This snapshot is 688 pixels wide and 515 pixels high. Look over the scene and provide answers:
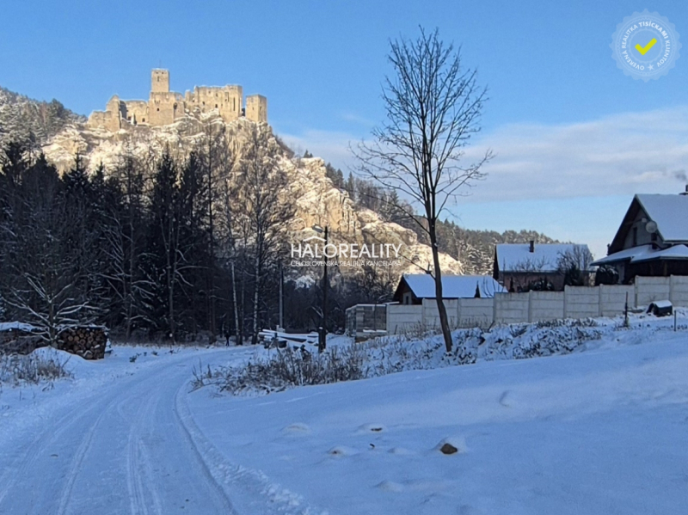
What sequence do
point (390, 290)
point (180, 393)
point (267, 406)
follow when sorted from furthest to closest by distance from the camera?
point (390, 290) → point (180, 393) → point (267, 406)

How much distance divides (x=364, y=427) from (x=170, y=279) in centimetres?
3438

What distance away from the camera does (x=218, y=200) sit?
42.8 m

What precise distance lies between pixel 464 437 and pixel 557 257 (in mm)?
54980

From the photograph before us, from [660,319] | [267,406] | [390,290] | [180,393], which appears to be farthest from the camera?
[390,290]

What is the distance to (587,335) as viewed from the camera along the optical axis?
13.7 meters

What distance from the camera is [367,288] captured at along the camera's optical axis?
6384cm

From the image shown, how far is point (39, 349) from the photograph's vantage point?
20.2 m

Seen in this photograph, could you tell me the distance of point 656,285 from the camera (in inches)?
1018

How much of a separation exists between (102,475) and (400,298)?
46608 mm

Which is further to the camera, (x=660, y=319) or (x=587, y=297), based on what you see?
(x=587, y=297)

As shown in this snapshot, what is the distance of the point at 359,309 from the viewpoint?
31.9 meters

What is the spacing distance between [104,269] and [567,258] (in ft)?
132

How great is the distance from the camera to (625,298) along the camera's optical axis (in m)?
25.5

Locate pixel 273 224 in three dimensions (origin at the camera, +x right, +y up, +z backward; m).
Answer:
(-4.87, 2.27, -40.06)

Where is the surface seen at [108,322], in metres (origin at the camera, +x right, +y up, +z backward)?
(-16.53, -4.59, -40.53)

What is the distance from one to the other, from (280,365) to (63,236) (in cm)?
1952

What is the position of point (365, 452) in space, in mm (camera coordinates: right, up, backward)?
(212, -1891, -5586)

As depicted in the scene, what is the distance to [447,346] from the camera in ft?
51.1

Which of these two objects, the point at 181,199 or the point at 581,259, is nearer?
the point at 181,199

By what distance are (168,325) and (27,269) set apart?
47.1ft

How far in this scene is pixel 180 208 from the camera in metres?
40.7
